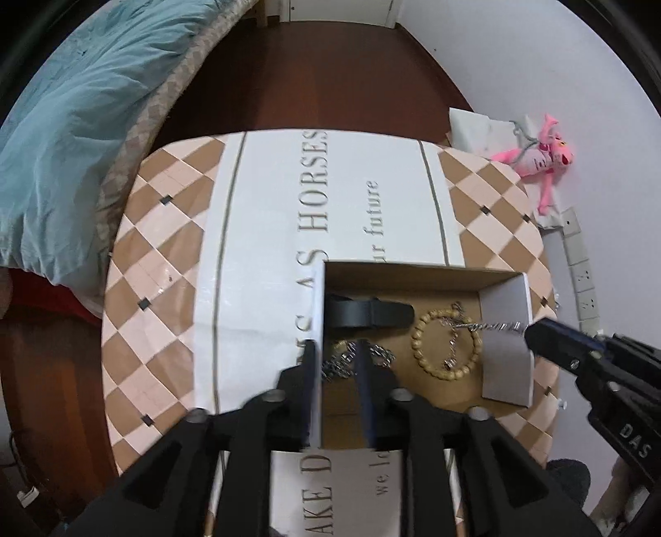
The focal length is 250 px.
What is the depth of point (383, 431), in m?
0.069
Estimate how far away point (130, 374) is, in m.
0.186
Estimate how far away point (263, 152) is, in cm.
26.1
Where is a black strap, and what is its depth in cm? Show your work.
Position in the image: (343, 312)
Edge pixels: (368, 328), (370, 299)
Size in the image = √((370 − 368)² + (328 − 299)²) = 29 px
Real size ≈ 2.0 cm
Distance from the camera = focal length × real size / size in the image = 250 × 2.0 / 29 = 17.2 cm
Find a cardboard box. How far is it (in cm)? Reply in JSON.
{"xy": [490, 295], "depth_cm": 22.0}
